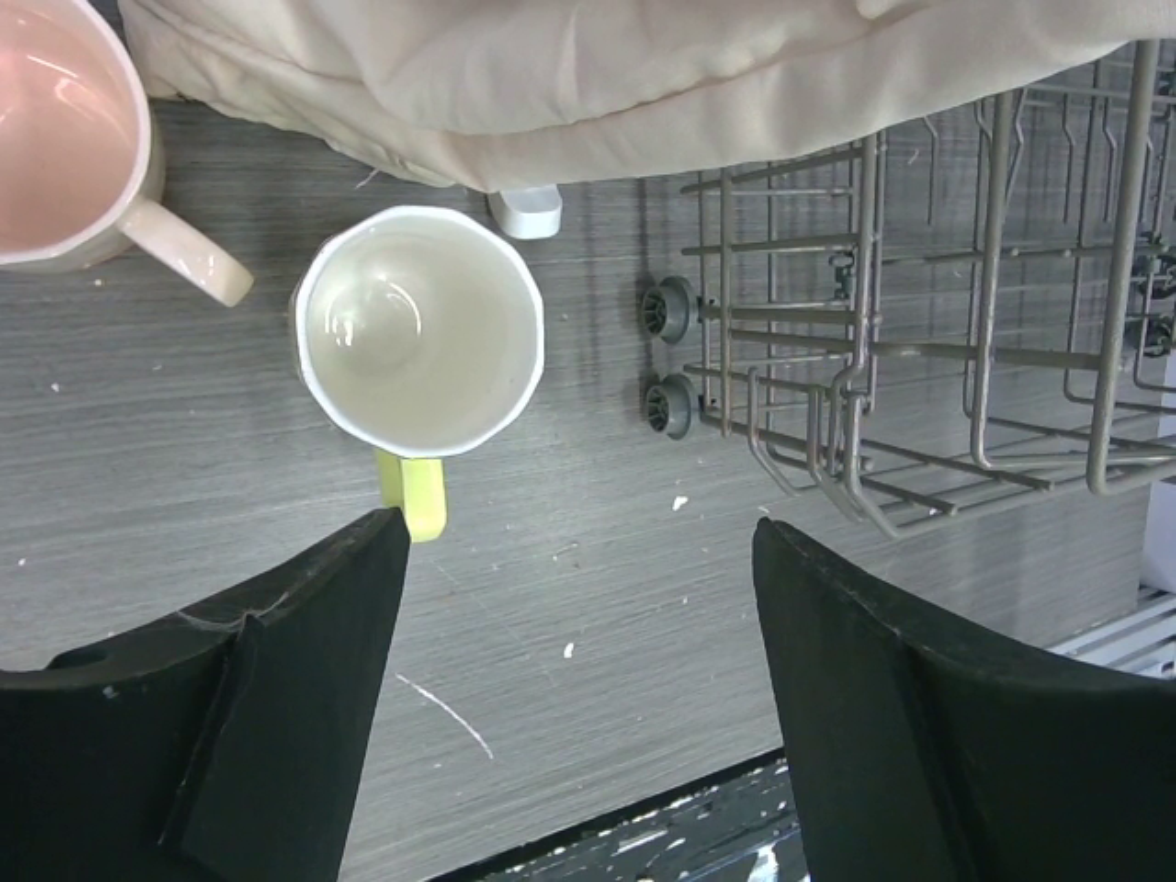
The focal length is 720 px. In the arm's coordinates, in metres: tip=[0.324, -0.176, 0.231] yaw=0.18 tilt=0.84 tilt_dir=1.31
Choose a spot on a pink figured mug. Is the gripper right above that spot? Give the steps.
Pink figured mug: pixel (79, 147)
Going straight down, the gripper lands at: (446, 453)
Offset right in the picture ≈ -0.113 m
Offset up in the picture ≈ 0.110 m
Picture right, in the arm's axes = (cos(yaw), sin(yaw)) = (cos(0.18), sin(0.18)) = (0.984, 0.179)
Picture up, in the arm's axes = (-sin(yaw), cos(yaw)) = (-0.179, 0.984)
Move = offset right · picture right + offset up · picture up = -0.113 · (0.984, 0.179) + 0.110 · (-0.179, 0.984) = (-0.131, 0.088) m
Target = tip + move = (0.324, -0.176) + (-0.131, 0.088) = (0.193, -0.088) m
Length of the move = √((-0.131)² + 0.088²) = 0.158 m
Lined up (within 0.02 m)? 0.158 ≥ 0.02, so no
